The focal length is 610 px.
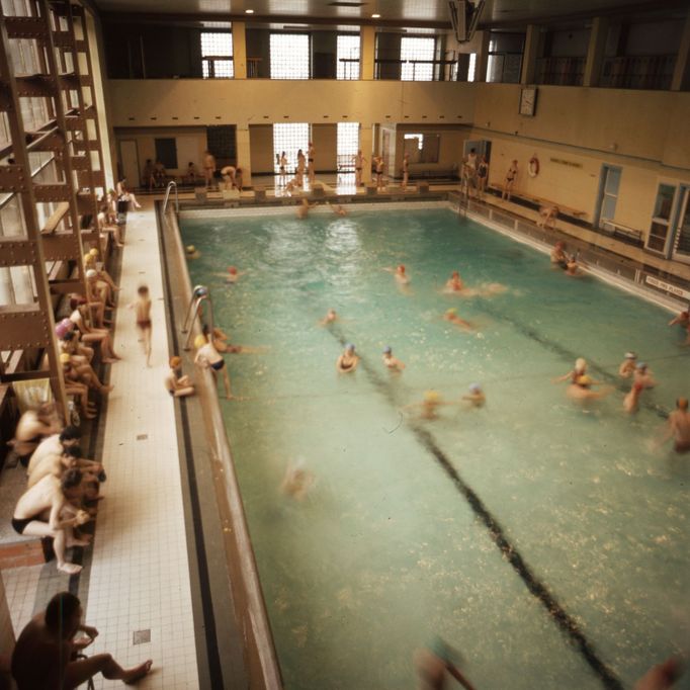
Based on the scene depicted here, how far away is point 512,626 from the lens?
4895 millimetres

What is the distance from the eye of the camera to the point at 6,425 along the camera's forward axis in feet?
17.5

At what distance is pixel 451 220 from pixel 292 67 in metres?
9.26

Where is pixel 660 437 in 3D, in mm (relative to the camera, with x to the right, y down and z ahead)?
(3842, 1129, 7445)

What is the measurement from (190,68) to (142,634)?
21316mm

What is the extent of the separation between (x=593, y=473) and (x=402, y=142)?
17984 millimetres

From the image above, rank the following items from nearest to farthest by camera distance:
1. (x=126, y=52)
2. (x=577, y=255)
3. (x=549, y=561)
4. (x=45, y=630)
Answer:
1. (x=45, y=630)
2. (x=549, y=561)
3. (x=577, y=255)
4. (x=126, y=52)

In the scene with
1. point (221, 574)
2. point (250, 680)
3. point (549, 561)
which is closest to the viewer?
point (250, 680)

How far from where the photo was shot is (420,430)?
24.9ft

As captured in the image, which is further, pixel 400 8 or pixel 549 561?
pixel 400 8

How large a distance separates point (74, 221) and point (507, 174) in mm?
16066

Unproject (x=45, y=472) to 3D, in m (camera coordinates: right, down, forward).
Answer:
(-2.21, 0.94, 4.50)

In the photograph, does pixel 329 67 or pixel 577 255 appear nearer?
pixel 577 255

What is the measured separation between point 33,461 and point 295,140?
20721mm

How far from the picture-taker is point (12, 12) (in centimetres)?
798

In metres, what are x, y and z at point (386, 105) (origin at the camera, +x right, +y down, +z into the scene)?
(1.42, -8.07, 20.61)

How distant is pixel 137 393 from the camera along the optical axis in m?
6.84

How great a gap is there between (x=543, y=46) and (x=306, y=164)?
30.3 feet

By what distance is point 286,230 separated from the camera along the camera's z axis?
664 inches

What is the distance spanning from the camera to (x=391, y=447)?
7.23 meters

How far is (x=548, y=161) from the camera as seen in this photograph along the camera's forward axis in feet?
59.8

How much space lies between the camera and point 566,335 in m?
10.5

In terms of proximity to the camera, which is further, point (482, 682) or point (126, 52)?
point (126, 52)
